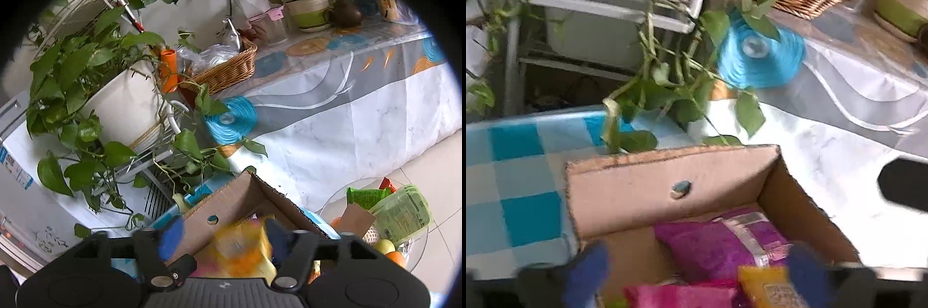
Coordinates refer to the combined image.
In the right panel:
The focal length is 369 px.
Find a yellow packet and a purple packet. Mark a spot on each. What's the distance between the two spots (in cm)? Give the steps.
Yellow packet: pixel (777, 302), depth: about 18.8 cm
Purple packet: pixel (717, 242), depth: about 25.6 cm
Difference across the image: about 3.6 cm
Depth difference = 25.6 - 18.8 = 6.8 cm
Straight-line distance = sqrt(difference across the image^2 + depth difference^2) = sqrt(3.6^2 + 6.8^2) = 7.7 cm
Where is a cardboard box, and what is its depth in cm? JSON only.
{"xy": [663, 183], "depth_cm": 27.7}
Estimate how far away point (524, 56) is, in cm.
53.7
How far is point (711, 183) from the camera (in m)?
0.306
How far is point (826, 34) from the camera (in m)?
0.432
